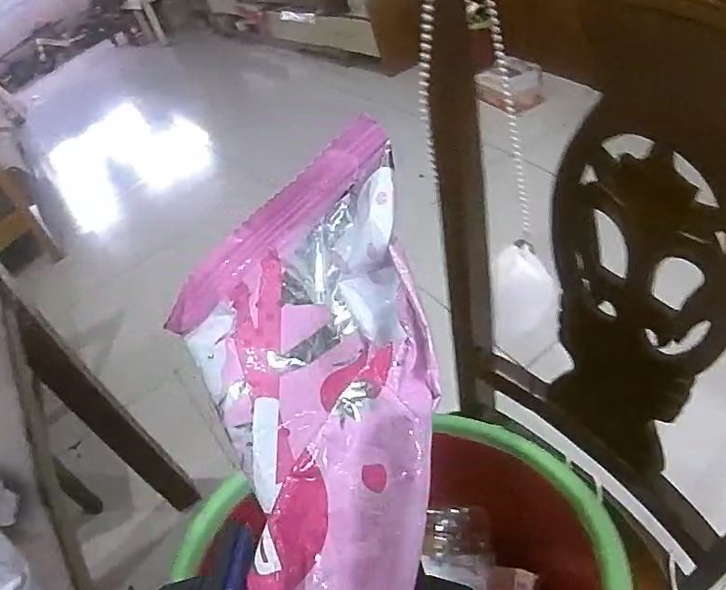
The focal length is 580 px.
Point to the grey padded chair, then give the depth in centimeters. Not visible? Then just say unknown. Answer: unknown
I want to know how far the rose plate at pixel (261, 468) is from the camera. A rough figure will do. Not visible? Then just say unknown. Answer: unknown
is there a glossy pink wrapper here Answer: yes
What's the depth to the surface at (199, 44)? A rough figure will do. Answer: 363 centimetres
